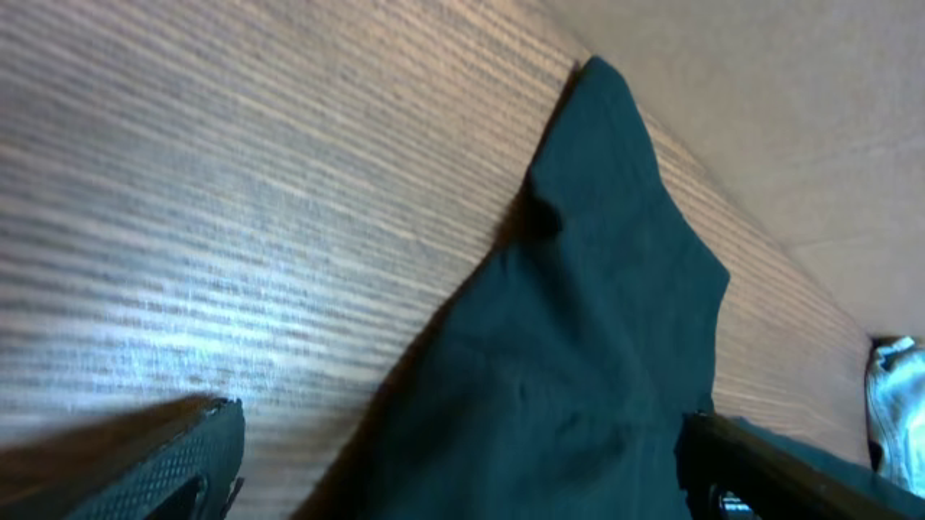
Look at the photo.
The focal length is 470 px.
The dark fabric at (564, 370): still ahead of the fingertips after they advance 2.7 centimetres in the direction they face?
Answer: Yes
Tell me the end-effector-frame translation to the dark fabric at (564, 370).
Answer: Move the gripper 3.7 centimetres right, 3.7 centimetres down and 6.4 centimetres forward.
